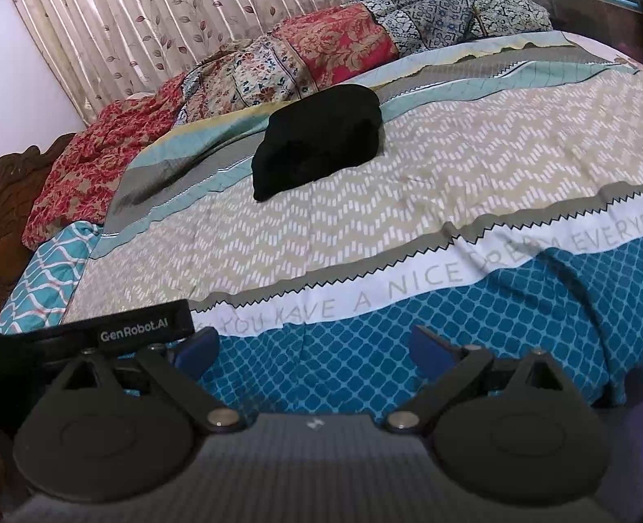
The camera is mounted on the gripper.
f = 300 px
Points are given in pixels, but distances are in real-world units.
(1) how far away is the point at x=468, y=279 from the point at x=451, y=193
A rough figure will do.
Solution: They're about 93mm apart.
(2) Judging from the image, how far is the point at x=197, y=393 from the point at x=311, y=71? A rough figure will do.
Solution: Approximately 733mm.
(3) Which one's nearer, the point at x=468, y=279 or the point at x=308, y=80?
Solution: That would be the point at x=468, y=279.
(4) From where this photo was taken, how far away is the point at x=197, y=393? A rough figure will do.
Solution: Maybe 64mm.
